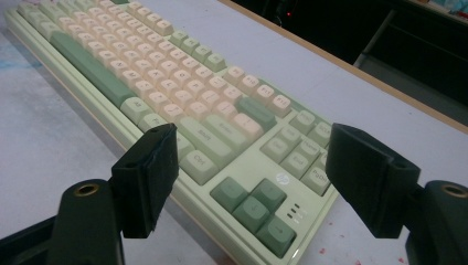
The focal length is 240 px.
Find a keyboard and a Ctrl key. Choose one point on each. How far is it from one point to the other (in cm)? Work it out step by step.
Keyboard: pixel (147, 76), depth ≈ 21.7 cm
Ctrl key: pixel (199, 167), depth ≈ 16.0 cm
Gap in the image plane ≈ 9.2 cm
Depth gap = 21.7 − 16.0 = 5.7 cm
Distance = √(gap in the image plane² + depth gap²) = √(9.2² + 5.7²) = 10.8 cm
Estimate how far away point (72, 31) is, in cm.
23.9
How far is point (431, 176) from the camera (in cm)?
26.6
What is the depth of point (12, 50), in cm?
24.0
